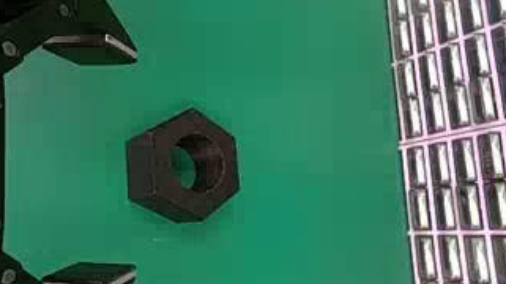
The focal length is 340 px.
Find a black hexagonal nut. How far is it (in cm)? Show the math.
Location: (189, 133)
Opposite edges: (128, 168), (237, 163)
Size in pixels = √((237 − 128)² + (168 − 163)²) = 109 px
Actual size ≈ 9.2 cm
Distance = focal length × actual size / size in pixels = 340 × 9.2 / 109 = 28.7 cm
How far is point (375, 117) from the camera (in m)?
0.609
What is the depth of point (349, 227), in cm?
51.1
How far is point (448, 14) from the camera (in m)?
0.604
